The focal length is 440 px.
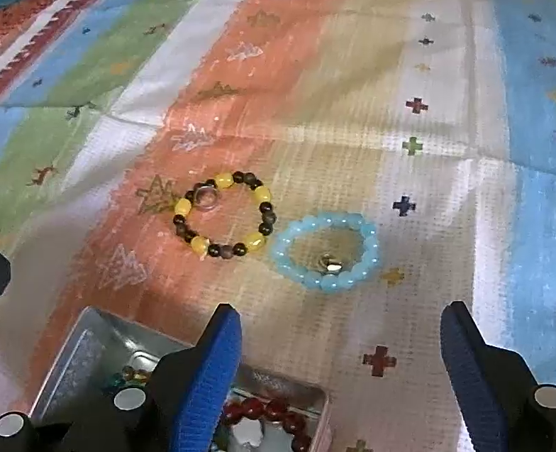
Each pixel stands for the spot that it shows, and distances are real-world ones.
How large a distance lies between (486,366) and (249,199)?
260mm

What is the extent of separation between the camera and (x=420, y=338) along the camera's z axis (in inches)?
9.66

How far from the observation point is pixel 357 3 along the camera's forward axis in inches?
18.75

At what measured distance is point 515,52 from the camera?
0.396m

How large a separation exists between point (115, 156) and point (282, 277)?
19.6 centimetres

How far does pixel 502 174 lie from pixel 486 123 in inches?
2.51

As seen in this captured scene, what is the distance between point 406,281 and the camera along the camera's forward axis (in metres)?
0.271

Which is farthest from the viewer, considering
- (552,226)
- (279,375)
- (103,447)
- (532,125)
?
(532,125)

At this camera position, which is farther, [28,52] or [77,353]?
[28,52]

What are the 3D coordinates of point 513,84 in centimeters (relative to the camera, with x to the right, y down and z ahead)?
(22.6, -13.9, 36.4)

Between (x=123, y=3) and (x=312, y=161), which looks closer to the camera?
(x=312, y=161)

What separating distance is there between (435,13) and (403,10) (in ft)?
0.131

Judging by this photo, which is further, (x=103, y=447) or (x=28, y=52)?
(x=28, y=52)

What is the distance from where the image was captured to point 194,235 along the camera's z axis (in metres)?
0.316

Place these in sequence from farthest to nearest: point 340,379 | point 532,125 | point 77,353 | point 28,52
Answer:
1. point 28,52
2. point 532,125
3. point 340,379
4. point 77,353

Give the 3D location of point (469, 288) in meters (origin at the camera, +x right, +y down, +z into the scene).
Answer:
(0.121, 0.041, 0.257)

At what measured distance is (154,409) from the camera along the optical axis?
80 mm

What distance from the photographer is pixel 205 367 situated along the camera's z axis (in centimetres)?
9.4

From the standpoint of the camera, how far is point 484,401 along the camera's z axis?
0.081 metres

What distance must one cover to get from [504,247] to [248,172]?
0.202 metres

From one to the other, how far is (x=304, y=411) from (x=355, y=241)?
120 mm

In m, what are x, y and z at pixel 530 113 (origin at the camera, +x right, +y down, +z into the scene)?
(0.228, -0.104, 0.342)

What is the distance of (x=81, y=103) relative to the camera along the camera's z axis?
0.427 metres
